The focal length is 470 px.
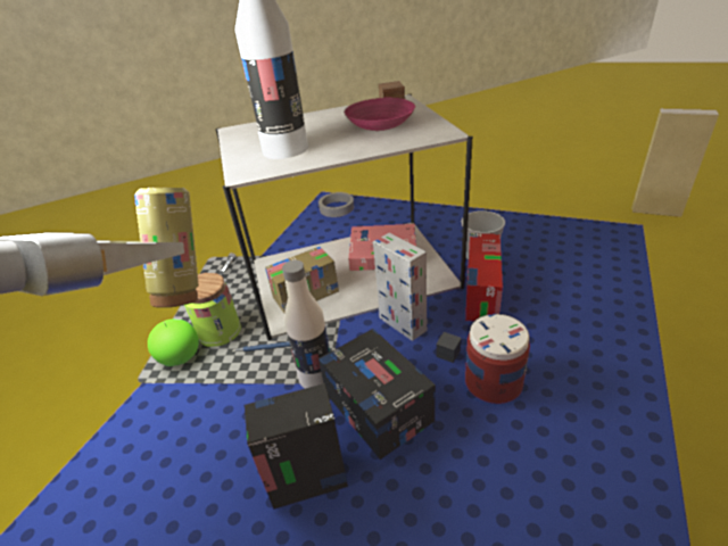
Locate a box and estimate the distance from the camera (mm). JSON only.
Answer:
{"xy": [296, 445], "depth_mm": 552}

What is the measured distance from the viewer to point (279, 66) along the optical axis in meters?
0.68

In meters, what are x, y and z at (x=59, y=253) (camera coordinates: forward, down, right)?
(0.444, -0.019, -0.288)

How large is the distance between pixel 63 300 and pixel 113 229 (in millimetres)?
611

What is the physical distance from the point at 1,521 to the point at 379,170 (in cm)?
232.9

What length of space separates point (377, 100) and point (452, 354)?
48.0 cm

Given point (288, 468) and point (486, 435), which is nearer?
point (288, 468)

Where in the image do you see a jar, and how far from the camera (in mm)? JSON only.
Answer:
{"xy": [168, 226], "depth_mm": 574}

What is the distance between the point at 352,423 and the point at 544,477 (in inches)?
10.76

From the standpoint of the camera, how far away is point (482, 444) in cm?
66.6

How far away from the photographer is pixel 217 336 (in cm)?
85.0

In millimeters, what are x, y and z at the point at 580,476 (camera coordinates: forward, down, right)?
(617, 268, 286)

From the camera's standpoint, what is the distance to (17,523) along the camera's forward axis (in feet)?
2.07

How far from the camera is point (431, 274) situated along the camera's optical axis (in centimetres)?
98.0

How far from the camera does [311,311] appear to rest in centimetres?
68.4

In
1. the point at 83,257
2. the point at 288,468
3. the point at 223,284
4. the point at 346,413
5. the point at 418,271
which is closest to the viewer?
the point at 83,257

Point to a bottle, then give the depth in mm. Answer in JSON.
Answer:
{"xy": [304, 325], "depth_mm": 685}

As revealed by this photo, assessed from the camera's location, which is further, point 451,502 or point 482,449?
point 482,449

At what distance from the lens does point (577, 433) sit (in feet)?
2.19

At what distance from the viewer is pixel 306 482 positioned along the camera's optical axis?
0.60m
